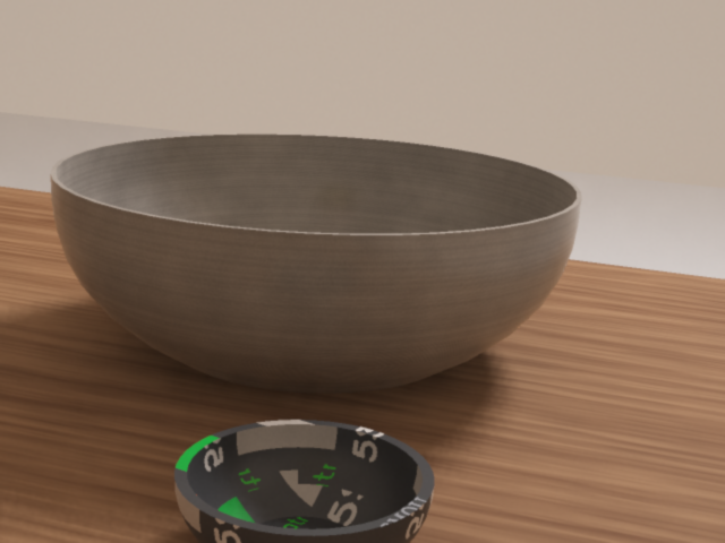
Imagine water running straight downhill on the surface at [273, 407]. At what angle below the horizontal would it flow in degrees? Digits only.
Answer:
0
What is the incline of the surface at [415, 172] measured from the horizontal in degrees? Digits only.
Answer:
84
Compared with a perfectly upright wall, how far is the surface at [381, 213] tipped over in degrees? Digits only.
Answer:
25
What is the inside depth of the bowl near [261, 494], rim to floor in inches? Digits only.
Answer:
1
